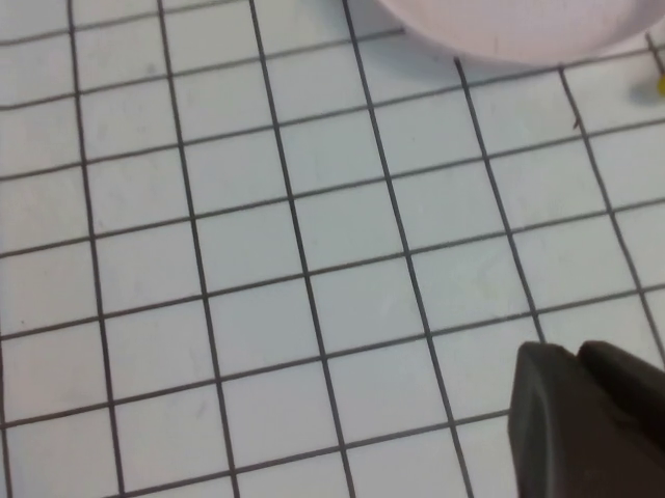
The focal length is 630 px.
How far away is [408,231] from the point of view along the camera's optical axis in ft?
0.978

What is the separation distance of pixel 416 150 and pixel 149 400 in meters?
0.173

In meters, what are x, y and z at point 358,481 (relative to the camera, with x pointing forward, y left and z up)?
(0.271, -0.013, -0.097)

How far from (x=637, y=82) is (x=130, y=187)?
0.256 m

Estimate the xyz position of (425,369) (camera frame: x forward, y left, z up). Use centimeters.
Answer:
(28.1, -4.3, -5.0)

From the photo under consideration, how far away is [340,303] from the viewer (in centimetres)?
29.1

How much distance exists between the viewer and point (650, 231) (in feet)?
0.953

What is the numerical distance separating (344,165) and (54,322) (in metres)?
0.157

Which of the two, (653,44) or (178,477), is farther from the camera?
(653,44)

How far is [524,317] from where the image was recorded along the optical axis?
11.18 inches

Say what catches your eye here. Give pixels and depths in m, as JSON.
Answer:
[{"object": "pink plate", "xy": [510, 25], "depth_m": 0.323}]

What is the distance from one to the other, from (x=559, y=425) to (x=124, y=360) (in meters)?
0.244

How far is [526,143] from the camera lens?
0.306 m

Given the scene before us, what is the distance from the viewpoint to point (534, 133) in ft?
1.009

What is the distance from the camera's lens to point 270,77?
1.066ft

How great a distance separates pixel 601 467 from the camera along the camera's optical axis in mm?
72
